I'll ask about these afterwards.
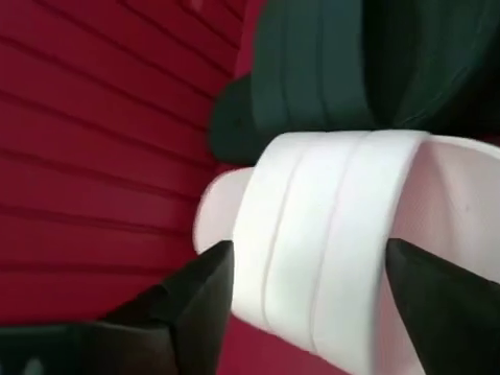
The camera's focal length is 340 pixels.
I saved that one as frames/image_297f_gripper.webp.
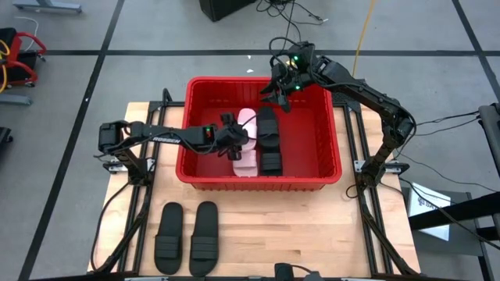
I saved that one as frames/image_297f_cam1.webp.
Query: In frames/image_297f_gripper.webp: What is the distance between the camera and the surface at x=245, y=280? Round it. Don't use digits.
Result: Fifteen centimetres.
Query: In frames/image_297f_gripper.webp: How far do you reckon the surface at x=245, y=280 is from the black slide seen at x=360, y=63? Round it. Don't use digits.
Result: Eleven centimetres.
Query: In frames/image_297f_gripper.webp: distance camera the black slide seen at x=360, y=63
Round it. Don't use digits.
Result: Fifteen centimetres.
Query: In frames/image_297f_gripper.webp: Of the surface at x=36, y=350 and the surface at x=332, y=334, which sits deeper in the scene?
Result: The surface at x=332, y=334.
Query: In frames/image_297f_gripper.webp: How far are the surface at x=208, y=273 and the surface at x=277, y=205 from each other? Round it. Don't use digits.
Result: Seven centimetres.
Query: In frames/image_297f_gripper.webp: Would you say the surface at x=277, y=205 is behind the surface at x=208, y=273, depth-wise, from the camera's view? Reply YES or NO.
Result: YES.
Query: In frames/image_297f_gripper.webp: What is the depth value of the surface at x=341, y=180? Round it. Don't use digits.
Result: Thirteen centimetres.
